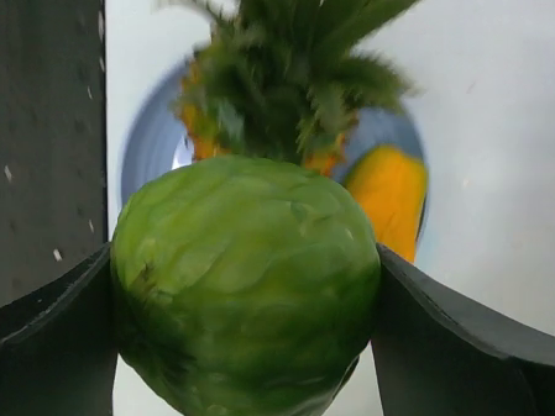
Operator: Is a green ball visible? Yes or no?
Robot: yes
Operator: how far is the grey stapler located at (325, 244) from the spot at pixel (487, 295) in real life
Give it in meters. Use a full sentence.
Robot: This photo doesn't show any grey stapler.
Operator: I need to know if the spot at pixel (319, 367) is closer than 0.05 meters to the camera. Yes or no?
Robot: no
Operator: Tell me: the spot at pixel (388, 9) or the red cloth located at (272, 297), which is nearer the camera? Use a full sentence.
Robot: There isn't a red cloth in this view.
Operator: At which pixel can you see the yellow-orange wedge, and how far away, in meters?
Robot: (388, 193), 0.275 meters
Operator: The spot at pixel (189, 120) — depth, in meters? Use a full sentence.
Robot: The distance between the lens and the spot at pixel (189, 120) is 0.232 meters.
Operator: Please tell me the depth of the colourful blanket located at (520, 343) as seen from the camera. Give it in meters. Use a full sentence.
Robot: I can't tell, because I don't see any colourful blanket.
